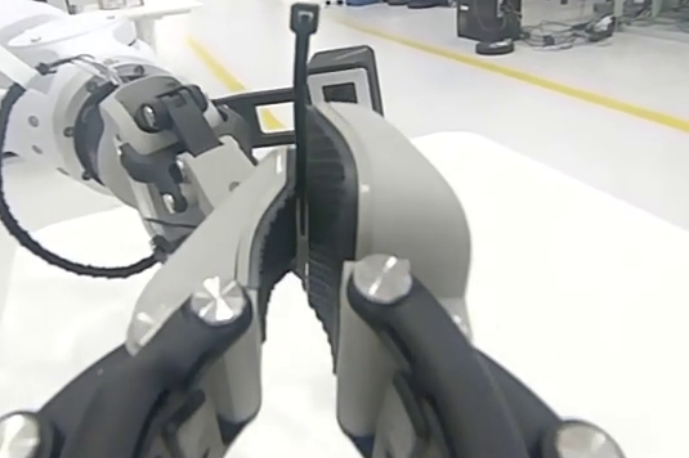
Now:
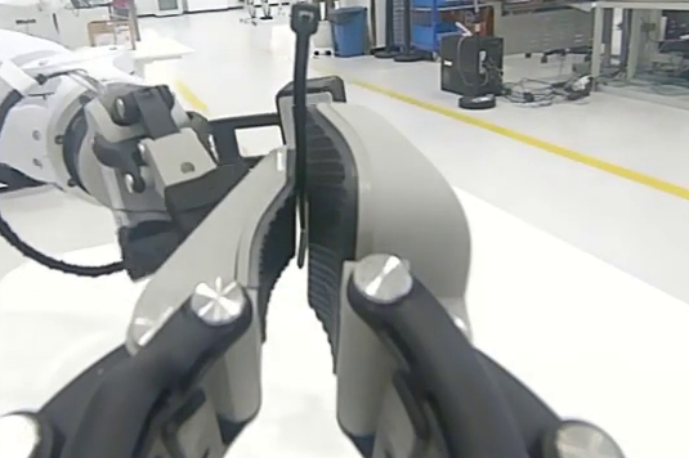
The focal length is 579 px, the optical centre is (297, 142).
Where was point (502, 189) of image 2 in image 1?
[522, 136]
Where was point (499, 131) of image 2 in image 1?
[518, 77]
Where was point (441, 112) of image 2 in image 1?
[457, 59]
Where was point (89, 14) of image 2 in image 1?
out of view
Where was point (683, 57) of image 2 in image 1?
out of view
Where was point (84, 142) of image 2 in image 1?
moved
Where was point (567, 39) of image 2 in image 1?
out of view
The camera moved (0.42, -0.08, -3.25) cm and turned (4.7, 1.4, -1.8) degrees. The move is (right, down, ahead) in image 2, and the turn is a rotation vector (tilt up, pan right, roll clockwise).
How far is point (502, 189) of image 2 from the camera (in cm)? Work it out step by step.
Match in image 1: (522, 136)
Lens distortion: small
With the camera's turn undone = (522, 136) rotated by (-4.7, -1.4, 1.8) degrees = (506, 190)
Disparity in x = 506 − 502 = 4 px, too small to triangulate
Depth ≈ 244.6 cm
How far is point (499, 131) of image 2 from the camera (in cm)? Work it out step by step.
Match in image 1: (518, 77)
Lens distortion: small
With the camera's turn undone = (518, 77) rotated by (-4.7, -1.4, 1.8) degrees = (502, 132)
Disparity in x = 502 − 499 = 3 px, too small to triangulate
Depth ≈ 322.2 cm
